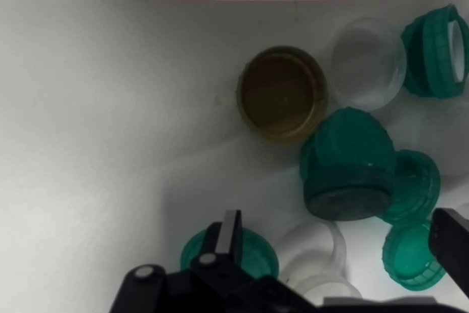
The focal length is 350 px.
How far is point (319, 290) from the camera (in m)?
0.17
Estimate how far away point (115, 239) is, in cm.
14.9
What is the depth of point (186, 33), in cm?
14.2
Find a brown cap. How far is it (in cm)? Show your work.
Location: (282, 93)
Edge pixels: (282, 45), (282, 142)
Size in the image = 142 - 45 = 97 px
Physical size ≈ 4.1 cm
Depth = focal length · physical size / size in the image = 350 · 4.1 / 97 = 14.8 cm
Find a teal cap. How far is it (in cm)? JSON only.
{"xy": [410, 255], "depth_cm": 19.6}
